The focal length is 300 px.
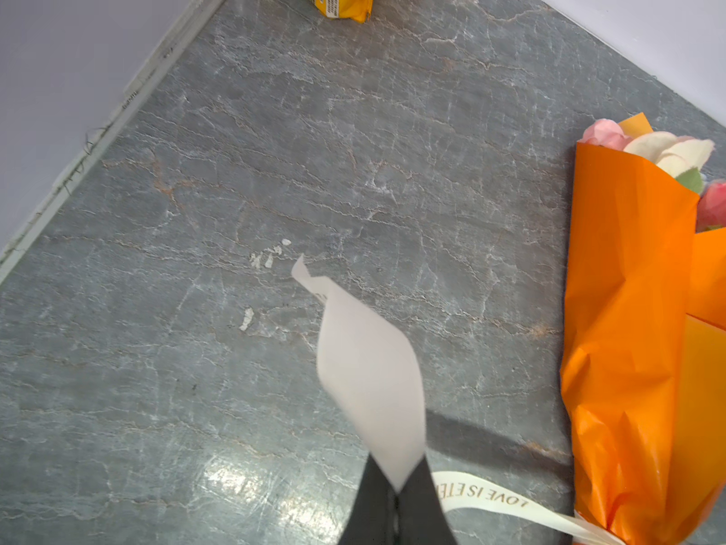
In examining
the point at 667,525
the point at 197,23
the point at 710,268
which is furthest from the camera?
the point at 197,23

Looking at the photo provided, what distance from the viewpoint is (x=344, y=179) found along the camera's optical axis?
29.5 centimetres

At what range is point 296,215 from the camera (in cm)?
28.5

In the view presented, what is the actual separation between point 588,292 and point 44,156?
17.90 inches

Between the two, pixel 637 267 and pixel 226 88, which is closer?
pixel 637 267

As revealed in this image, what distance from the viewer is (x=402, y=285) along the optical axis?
11.20 inches

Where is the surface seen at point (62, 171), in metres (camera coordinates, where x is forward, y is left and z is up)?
(0.264, 0.236, 0.075)

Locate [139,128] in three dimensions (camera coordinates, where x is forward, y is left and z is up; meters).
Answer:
(0.282, 0.192, 0.117)

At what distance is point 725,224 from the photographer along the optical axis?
261 mm

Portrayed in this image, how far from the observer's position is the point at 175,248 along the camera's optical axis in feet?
0.89

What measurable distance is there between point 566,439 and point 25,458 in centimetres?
43.1

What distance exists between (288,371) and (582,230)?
0.30 metres

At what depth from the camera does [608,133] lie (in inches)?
11.17

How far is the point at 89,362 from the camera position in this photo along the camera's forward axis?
9.87 inches

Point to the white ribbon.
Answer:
(369, 373)

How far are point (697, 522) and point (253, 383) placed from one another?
35.1 centimetres

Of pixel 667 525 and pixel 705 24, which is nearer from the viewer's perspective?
pixel 667 525

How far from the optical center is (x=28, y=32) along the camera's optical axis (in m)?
0.21
